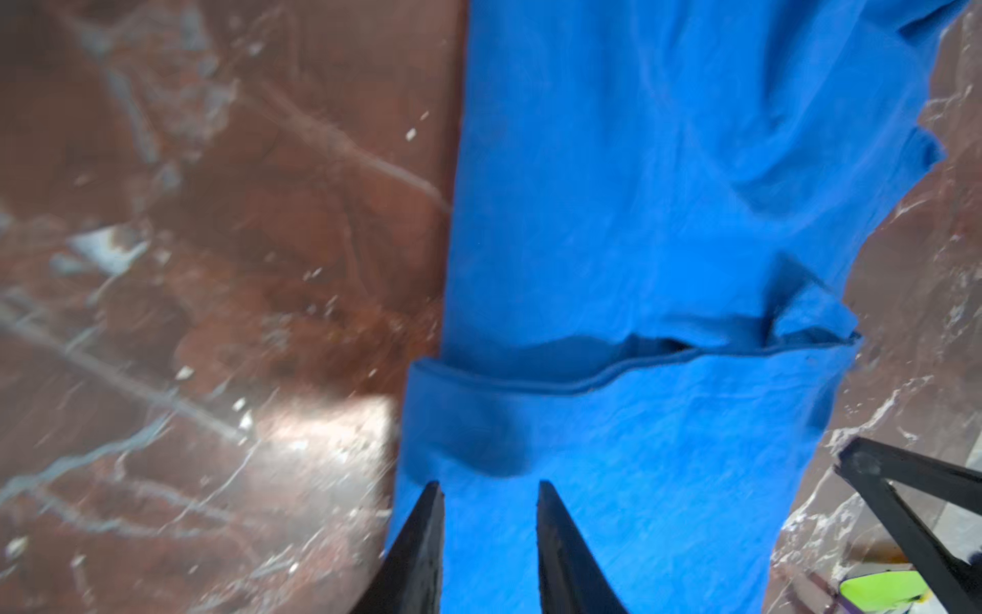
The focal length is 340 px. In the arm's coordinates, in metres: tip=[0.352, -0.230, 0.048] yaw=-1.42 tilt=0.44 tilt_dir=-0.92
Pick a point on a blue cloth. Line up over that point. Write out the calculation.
Blue cloth: at (693, 146)
Where the gripper would land: (473, 480)
Gap right in the picture ≈ 0.078 m
Gap up in the picture ≈ 0.091 m
Picture right, in the arm's axes = (cos(yaw), sin(yaw)) = (cos(-1.42), sin(-1.42)) = (0.150, -0.989)
Picture up, in the arm's axes = (-sin(yaw), cos(yaw)) = (0.989, 0.150)
Move = gap right × picture right + gap up × picture up = 0.078 × (0.150, -0.989) + 0.091 × (0.989, 0.150) = (0.102, -0.063) m
New position = tip + move = (0.352, -0.230) + (0.102, -0.063) = (0.454, -0.293) m
Distance to move = √(0.102² + (-0.063)²) = 0.120 m
Lined up already (within 0.02 m)? 0.120 ≥ 0.02, so no
